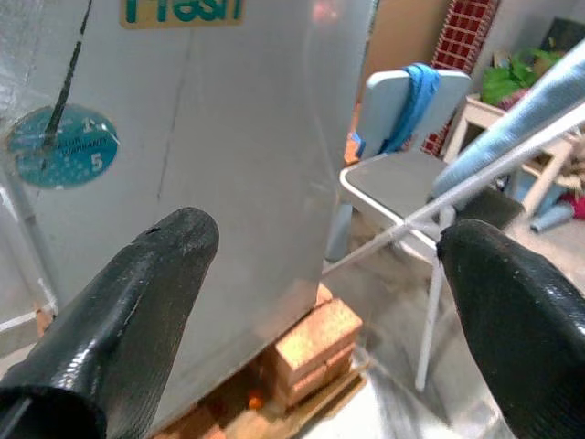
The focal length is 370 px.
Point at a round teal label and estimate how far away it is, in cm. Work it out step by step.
Pixel: (62, 146)
Edges: (60, 119), (67, 187)
Size in pixels = sqrt((67 - 60)**2 + (187 - 119)**2) = 68 px
Real size ~ 5.8 cm
Distance from the camera = focal length * real size / size in pixels = 370 * 5.8 / 68 = 31.6 cm
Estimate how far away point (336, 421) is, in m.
0.852
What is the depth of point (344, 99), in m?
0.547
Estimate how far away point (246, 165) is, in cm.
45.6
